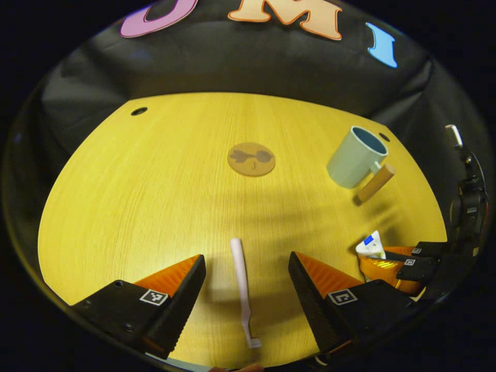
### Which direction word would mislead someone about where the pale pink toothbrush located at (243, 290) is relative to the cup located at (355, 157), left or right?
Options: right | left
right

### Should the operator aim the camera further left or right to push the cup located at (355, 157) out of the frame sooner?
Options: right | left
left

